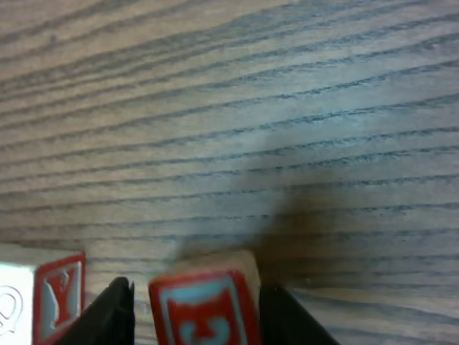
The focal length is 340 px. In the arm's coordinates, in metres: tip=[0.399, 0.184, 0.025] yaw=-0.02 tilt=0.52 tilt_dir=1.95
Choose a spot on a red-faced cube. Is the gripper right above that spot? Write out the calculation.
Red-faced cube: at (203, 296)
Where the gripper would land: (205, 297)
Offset right in the image ~ 0.002 m
Offset up in the image ~ 0.003 m
Image right, in the arm's axes = (cos(yaw), sin(yaw)) = (cos(-0.02), sin(-0.02)) = (1.000, -0.020)
Image up, in the arm's axes = (-sin(yaw), cos(yaw)) = (0.020, 1.000)
Move = offset right * image right + offset up * image up = 0.002 * (1.000, -0.020) + 0.003 * (0.020, 1.000) = (0.002, 0.003) m
New position = tip + move = (0.399, 0.184) + (0.002, 0.003) = (0.401, 0.187) m
Length of the move = sqrt(0.002**2 + 0.003**2) = 0.004 m
Lined up (within 0.02 m)? 0.004 < 0.02, so yes
